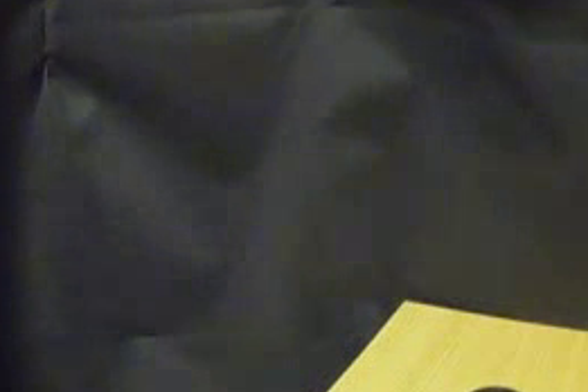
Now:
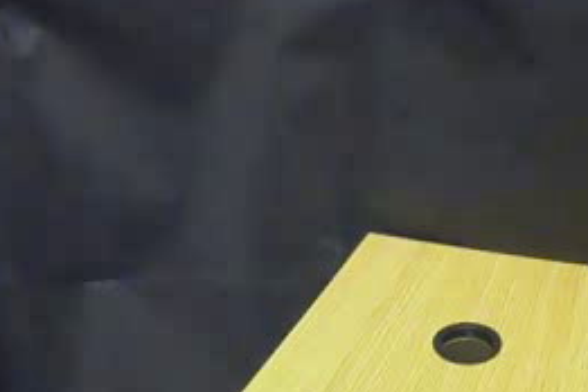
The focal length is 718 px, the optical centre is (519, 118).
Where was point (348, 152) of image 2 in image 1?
[386, 225]
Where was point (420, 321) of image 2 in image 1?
[451, 384]
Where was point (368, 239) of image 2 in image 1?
[404, 307]
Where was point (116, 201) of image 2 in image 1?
[164, 262]
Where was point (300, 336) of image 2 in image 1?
out of view
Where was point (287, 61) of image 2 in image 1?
[331, 137]
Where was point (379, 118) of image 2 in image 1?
[417, 192]
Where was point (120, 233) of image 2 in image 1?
[167, 291]
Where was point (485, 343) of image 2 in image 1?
out of view
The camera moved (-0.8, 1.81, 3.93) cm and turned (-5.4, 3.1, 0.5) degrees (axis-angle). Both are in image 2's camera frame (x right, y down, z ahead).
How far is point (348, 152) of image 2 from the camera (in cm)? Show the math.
In image 1: (386, 225)
Lens distortion: too large to triangulate
Depth by eye ≈ 68.6 cm
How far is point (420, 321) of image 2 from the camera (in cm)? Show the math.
In image 1: (451, 384)
Lens distortion: too large to triangulate
Depth by eye ≈ 63.0 cm
